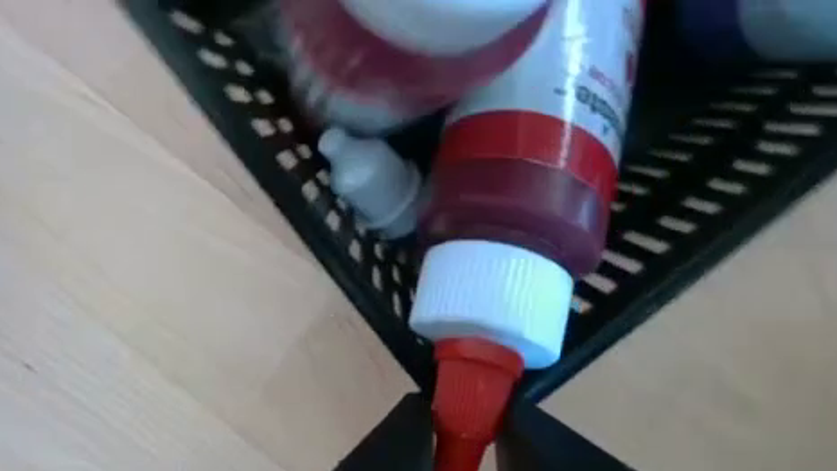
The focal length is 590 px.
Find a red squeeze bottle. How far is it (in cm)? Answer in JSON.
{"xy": [521, 180], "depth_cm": 9.5}
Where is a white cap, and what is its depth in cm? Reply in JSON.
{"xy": [494, 290], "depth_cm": 9.5}
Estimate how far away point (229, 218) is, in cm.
15.6
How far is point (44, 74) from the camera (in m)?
0.15
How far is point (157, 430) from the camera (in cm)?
15.5
